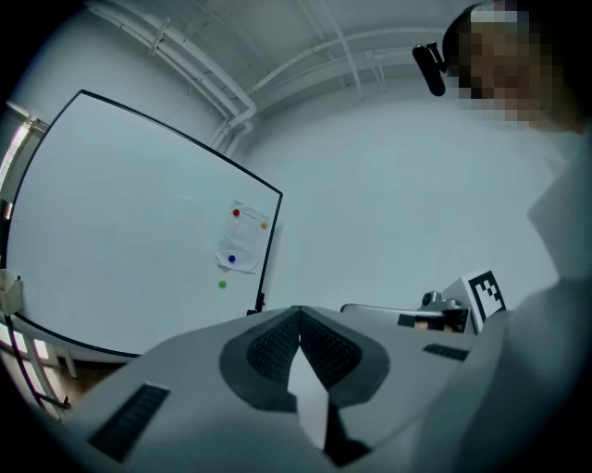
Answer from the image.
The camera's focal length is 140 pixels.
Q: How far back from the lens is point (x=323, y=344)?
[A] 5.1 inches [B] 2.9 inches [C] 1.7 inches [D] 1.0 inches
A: B
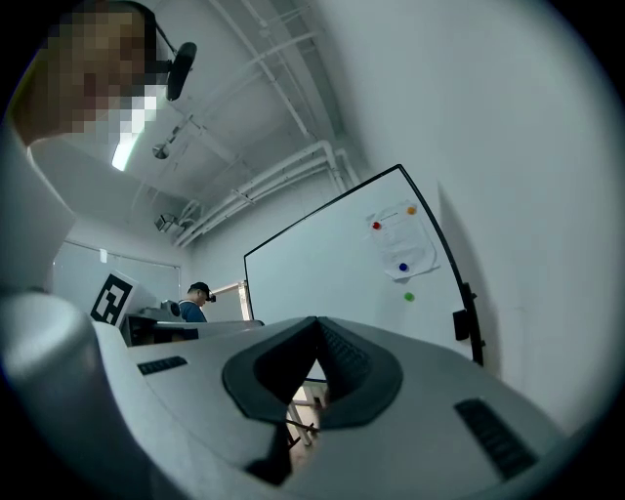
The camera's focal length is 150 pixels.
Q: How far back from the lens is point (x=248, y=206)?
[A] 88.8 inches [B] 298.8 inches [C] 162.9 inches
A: A
